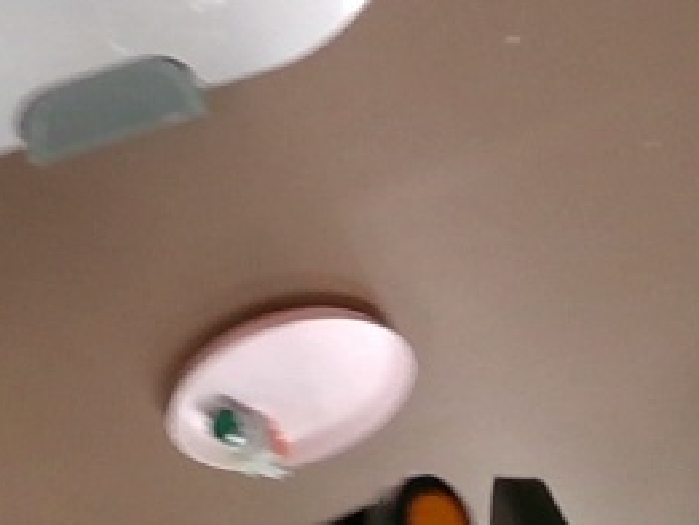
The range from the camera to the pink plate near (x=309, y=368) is 78 cm.
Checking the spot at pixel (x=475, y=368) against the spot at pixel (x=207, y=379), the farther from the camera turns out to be the spot at pixel (x=475, y=368).
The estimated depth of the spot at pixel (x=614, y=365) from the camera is 94 cm.
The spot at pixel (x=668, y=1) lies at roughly 63 cm from the camera.
